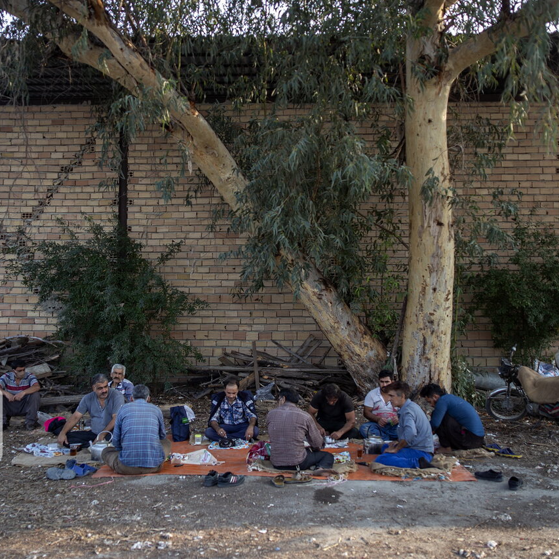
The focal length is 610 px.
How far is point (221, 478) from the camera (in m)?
5.72
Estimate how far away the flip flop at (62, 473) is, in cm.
604.7
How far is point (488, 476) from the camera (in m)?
5.78
